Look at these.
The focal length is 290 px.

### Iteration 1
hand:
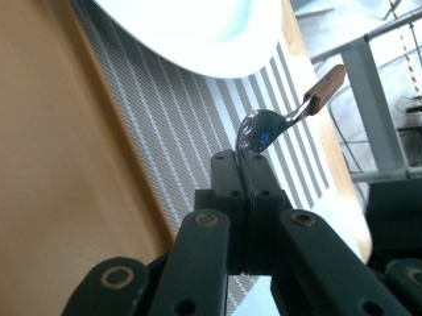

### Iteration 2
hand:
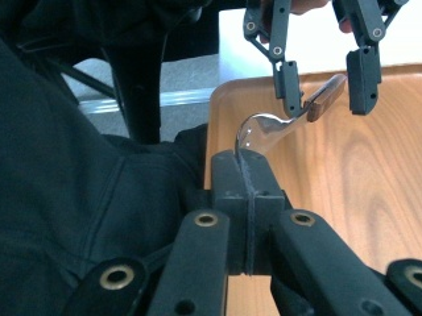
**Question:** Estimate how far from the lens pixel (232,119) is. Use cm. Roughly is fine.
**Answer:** About 32 cm.

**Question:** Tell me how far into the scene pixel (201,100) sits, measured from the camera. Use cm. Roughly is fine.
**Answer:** Approximately 159 cm.

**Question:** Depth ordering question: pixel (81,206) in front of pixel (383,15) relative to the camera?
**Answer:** no

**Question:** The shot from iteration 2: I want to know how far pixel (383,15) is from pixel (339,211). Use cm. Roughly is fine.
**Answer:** I get 14 cm.

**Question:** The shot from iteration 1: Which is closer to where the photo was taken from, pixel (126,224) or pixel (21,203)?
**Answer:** Pixel (21,203) is nearer.

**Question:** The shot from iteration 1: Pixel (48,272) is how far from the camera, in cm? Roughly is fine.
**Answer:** 13 cm.

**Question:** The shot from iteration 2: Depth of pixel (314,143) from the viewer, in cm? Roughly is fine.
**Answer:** Pixel (314,143) sits about 28 cm away.

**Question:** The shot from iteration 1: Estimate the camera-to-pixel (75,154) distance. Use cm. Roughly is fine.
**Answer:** It's roughly 15 cm from the lens.

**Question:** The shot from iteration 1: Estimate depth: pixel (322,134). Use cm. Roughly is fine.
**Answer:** 36 cm or so.

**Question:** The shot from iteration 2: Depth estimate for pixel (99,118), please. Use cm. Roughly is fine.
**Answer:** 165 cm, roughly.

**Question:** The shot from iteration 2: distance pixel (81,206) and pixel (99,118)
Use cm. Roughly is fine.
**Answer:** approx 154 cm

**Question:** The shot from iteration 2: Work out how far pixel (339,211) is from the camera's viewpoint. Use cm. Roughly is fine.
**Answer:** Looks like 23 cm.

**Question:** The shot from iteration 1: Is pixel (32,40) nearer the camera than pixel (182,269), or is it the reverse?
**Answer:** Pixel (182,269) is closer.

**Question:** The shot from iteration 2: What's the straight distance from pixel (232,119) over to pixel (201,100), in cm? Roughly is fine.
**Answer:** They're about 130 cm apart.

